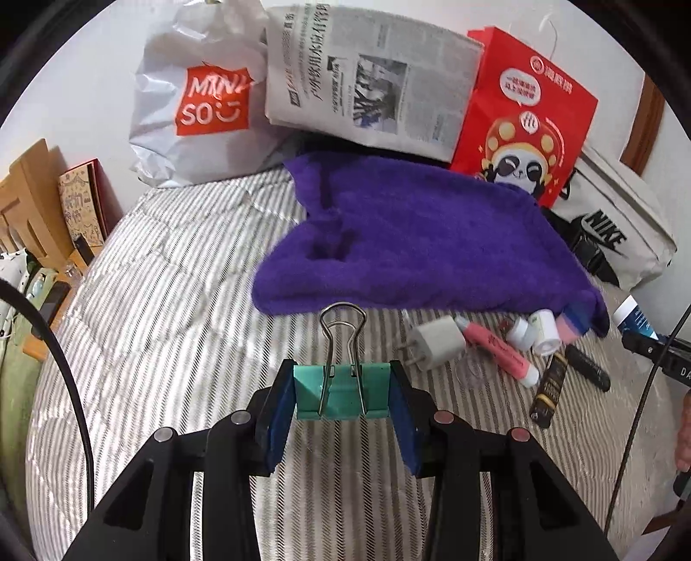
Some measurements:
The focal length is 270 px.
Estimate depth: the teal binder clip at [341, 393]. 4.3 inches or so.
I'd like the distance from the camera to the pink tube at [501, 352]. That's 6.8 inches.
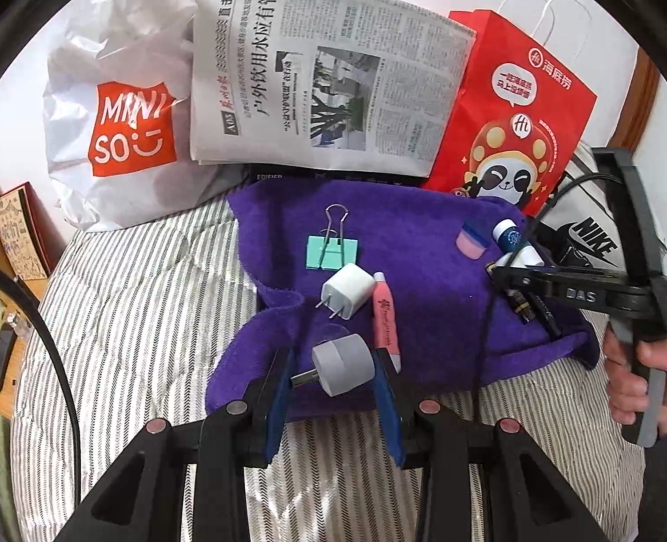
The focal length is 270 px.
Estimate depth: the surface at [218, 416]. 2.7 inches or so.
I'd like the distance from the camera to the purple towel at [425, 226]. That's 11.7 inches.
